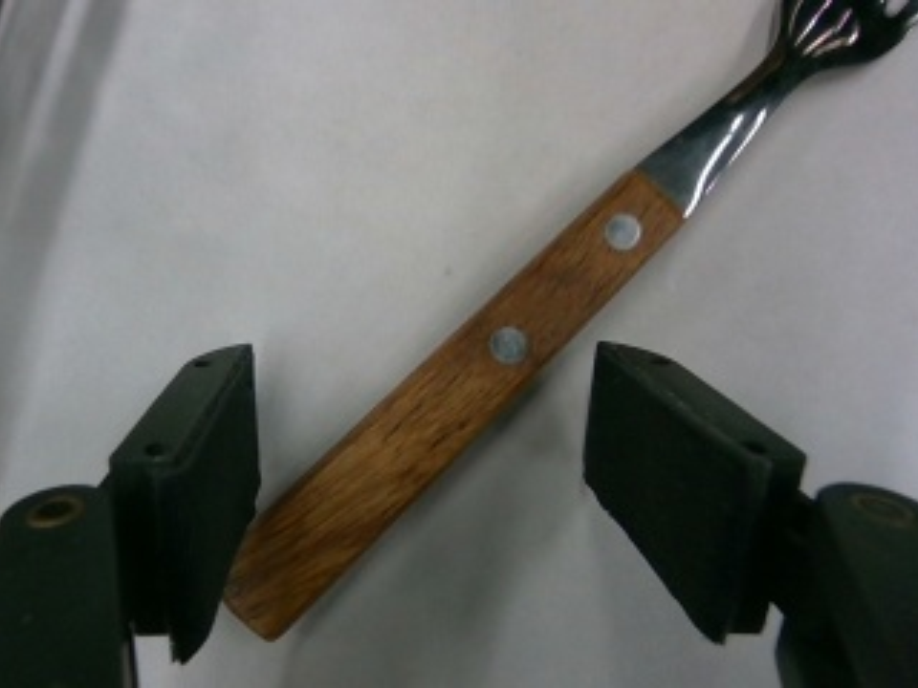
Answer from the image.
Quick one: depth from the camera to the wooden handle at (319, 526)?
99 millimetres or so.

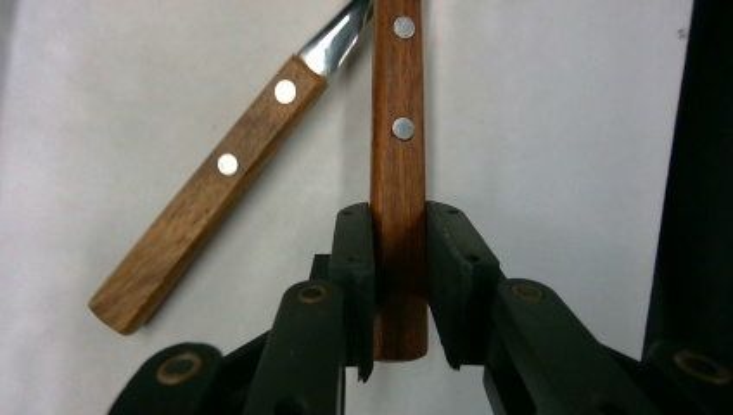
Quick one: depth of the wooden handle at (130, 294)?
109 millimetres or so.

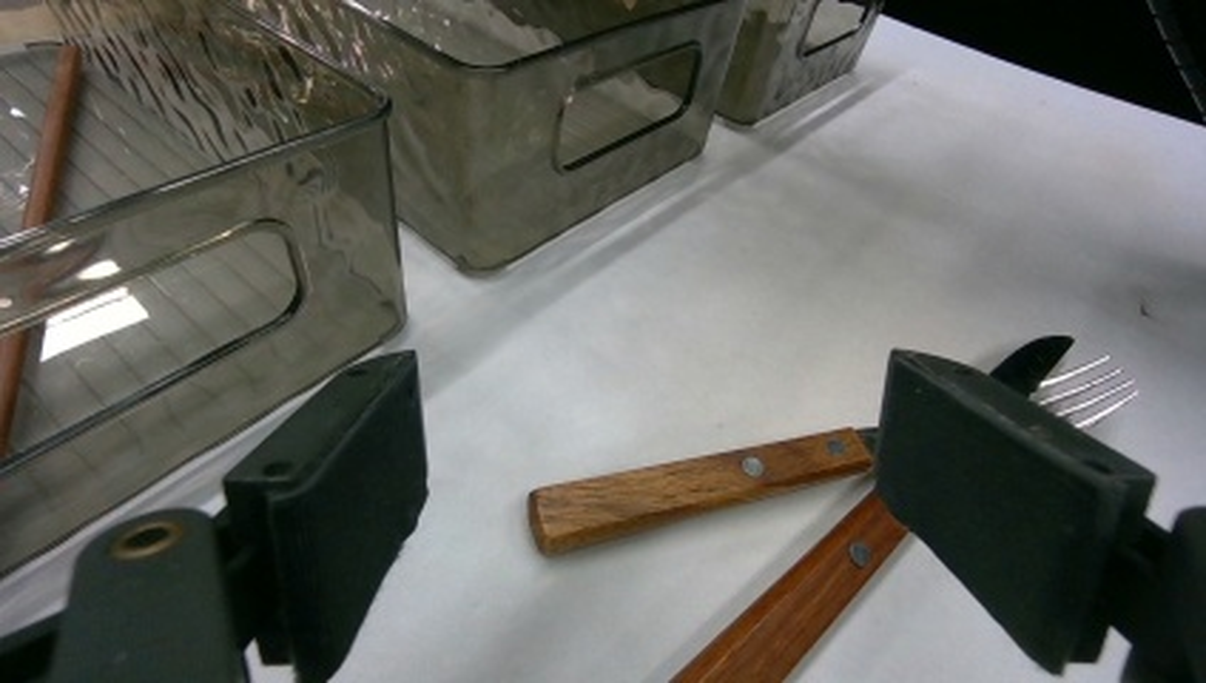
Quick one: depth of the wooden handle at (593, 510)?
157 millimetres or so.

